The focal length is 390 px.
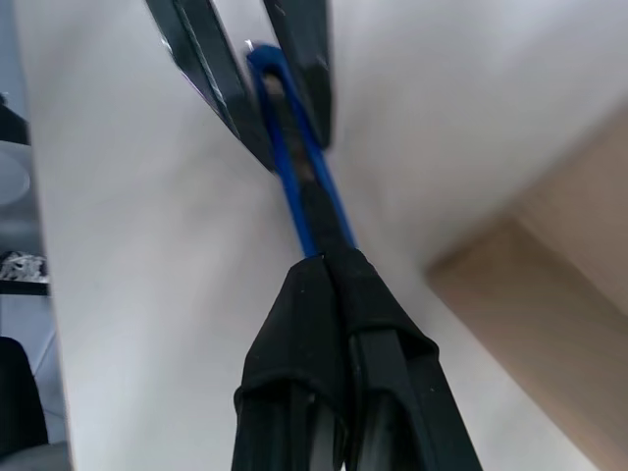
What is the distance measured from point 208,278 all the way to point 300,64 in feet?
0.240

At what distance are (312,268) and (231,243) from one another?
0.059 metres

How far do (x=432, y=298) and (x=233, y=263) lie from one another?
65 millimetres

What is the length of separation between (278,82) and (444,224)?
0.231 ft

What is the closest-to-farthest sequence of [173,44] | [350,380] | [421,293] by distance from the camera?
[350,380]
[173,44]
[421,293]

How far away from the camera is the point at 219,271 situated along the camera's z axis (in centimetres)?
12.9

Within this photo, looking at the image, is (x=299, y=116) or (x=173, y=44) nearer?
(x=173, y=44)

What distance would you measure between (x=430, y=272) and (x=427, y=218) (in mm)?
18

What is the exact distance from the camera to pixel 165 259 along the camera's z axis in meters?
0.134

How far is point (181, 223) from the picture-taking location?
0.446 ft

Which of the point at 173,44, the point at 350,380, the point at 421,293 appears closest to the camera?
the point at 350,380

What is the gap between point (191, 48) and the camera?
0.294 ft

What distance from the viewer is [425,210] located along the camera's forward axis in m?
0.126

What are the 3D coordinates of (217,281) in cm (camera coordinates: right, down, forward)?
(-3.0, 1.6, 12.8)

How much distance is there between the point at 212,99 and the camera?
9.6cm

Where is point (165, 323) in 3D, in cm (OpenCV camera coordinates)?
(-4.7, 3.0, 12.7)

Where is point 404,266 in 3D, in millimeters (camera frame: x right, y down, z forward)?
(31, 10, 121)

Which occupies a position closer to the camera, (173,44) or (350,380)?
(350,380)

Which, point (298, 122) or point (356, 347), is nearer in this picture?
point (356, 347)

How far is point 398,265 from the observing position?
12.2 cm

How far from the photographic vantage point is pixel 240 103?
0.099 m

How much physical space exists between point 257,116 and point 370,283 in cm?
5.8

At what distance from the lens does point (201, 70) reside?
92 mm
